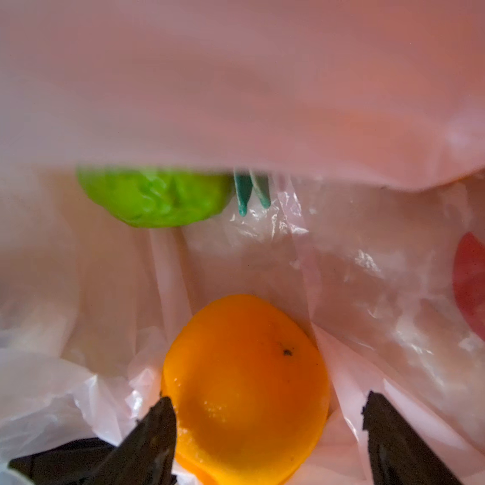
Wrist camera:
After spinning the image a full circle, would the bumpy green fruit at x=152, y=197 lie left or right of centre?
left

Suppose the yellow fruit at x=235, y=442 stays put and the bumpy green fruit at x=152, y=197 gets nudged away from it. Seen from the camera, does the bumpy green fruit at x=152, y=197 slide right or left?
left

